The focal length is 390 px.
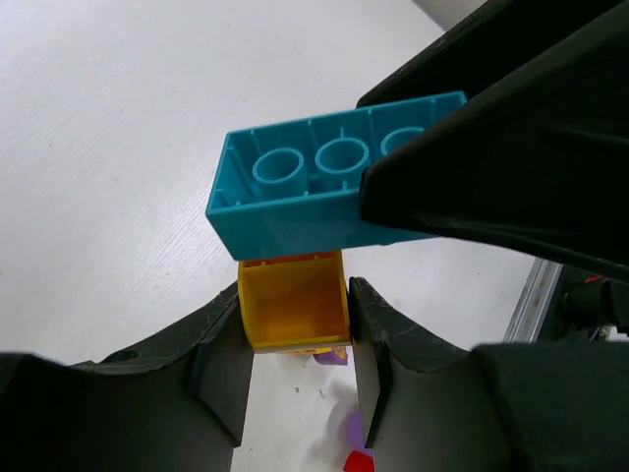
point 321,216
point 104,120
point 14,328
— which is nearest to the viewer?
point 321,216

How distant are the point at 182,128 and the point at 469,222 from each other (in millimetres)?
408

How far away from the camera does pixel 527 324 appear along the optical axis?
20.56 inches

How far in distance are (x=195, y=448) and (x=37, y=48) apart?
18.62 inches

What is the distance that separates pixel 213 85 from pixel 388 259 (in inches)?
11.58

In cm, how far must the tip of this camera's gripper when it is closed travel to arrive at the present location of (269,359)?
27.5

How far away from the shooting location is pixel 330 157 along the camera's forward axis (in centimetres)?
9.6

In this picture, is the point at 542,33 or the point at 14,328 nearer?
the point at 542,33

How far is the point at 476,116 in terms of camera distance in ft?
0.213

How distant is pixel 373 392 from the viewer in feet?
0.246

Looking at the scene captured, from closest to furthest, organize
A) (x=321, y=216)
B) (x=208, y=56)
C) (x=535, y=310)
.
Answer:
(x=321, y=216), (x=208, y=56), (x=535, y=310)

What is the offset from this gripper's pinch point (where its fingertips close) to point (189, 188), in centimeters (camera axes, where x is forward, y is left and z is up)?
(26.1, 13.1, 7.3)

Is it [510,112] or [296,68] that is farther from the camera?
[296,68]

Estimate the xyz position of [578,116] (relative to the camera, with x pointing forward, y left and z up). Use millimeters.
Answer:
(62, -42, 20)

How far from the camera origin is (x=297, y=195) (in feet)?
0.304

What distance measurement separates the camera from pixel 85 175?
378 millimetres

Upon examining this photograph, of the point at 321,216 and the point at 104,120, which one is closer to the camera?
the point at 321,216

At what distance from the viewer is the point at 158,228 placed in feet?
1.280

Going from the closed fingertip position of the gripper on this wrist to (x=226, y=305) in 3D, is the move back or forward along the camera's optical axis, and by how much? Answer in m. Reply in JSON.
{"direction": "back", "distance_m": 0.040}

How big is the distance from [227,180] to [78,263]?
331 mm

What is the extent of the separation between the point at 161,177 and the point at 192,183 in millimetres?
31

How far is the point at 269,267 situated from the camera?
0.120m

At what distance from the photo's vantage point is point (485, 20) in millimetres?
90

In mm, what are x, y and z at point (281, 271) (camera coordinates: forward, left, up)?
(121, 11, -10)

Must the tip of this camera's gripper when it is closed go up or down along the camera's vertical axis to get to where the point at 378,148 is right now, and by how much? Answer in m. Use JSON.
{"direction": "up", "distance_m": 0.041}

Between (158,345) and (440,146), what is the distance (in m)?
0.069

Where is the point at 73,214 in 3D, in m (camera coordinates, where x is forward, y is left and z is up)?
(0.366, 0.234, 0.026)
